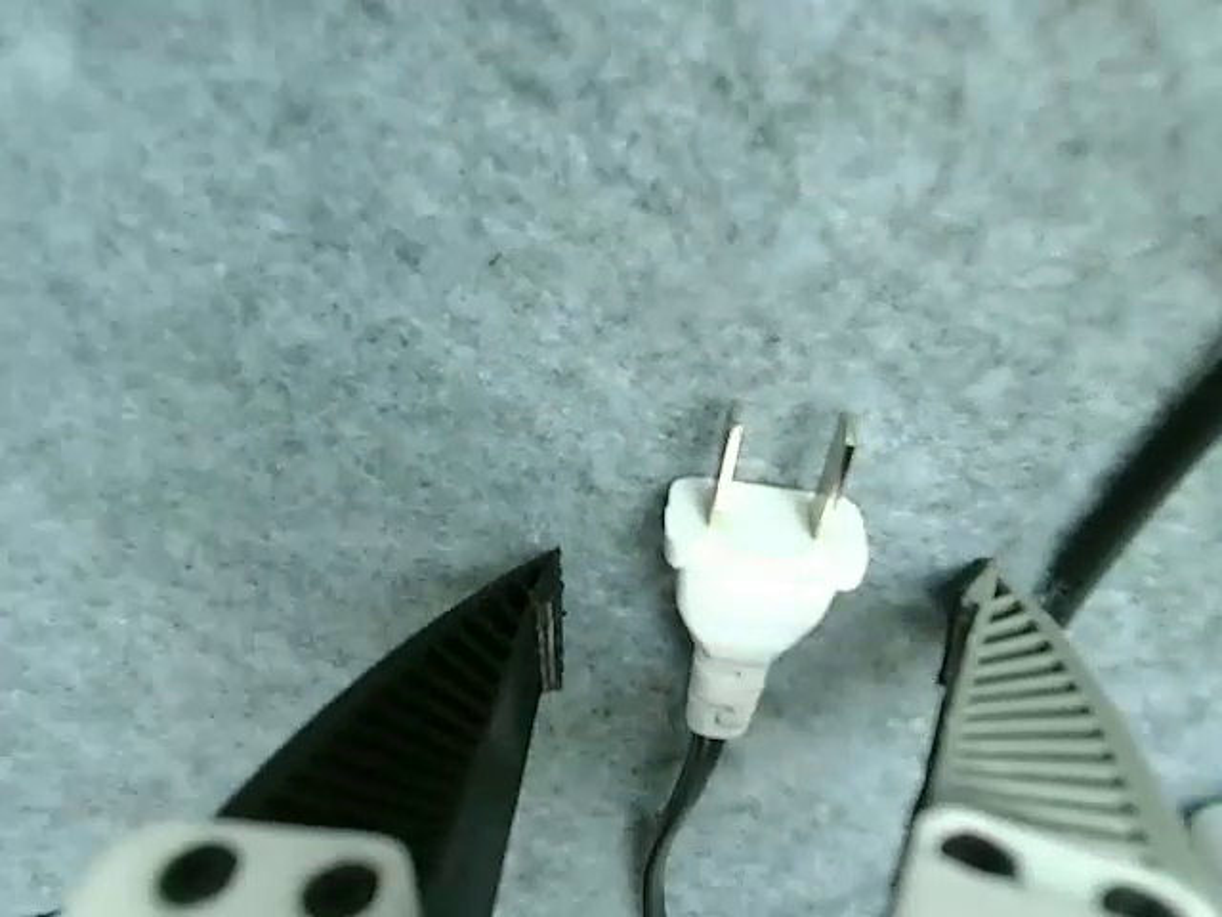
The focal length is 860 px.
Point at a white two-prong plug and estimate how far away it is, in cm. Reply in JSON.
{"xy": [760, 554], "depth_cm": 10.4}
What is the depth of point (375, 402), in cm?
10.5
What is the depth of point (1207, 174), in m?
0.076
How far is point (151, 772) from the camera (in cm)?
16.4
